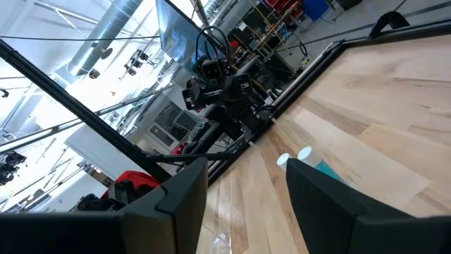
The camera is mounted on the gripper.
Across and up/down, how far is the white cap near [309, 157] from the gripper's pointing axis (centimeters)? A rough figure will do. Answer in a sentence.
To center the white cap near [309, 157] on the tool axis, the gripper moves 9 centimeters to the right and 8 centimeters down.
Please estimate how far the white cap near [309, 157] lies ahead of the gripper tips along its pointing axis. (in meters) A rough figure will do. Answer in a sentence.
Only counting the approach direction, the white cap near [309, 157] is forward of the fingertip plane by 0.16 meters.
